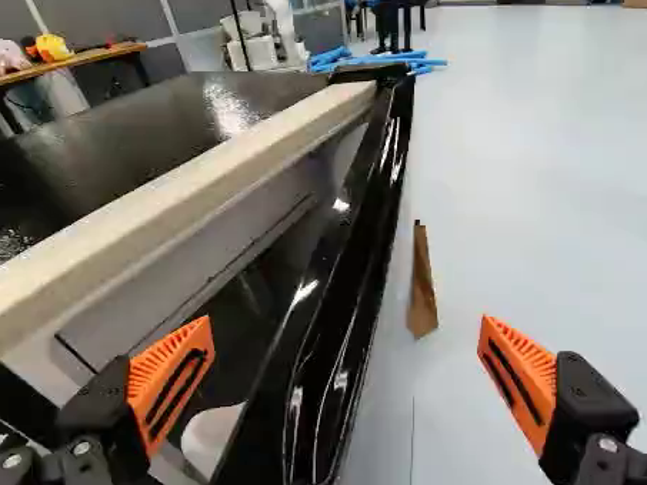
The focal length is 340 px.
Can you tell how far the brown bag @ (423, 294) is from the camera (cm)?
Estimated at 97.8 centimetres.
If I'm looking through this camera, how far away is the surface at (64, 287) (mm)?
Approximately 187 millimetres.
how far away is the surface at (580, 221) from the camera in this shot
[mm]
Depth: 1311 millimetres.
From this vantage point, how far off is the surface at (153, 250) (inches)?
Approximately 8.8 inches.
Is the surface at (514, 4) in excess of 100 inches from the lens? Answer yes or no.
Yes
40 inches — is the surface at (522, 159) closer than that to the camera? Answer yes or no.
No
